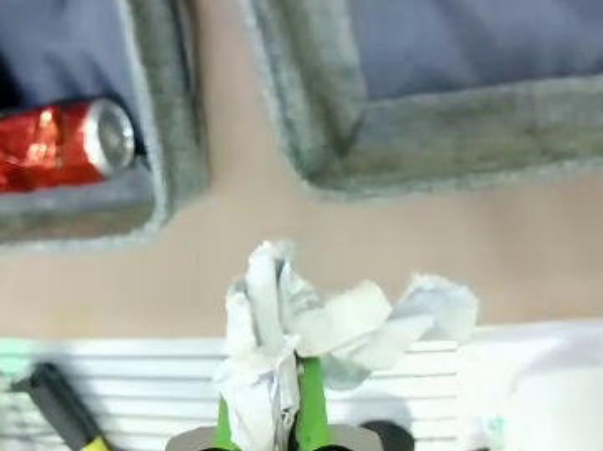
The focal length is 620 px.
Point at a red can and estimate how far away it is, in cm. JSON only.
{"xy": [77, 142], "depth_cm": 36.8}
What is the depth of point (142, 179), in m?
0.414
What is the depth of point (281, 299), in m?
0.152
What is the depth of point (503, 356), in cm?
56.0
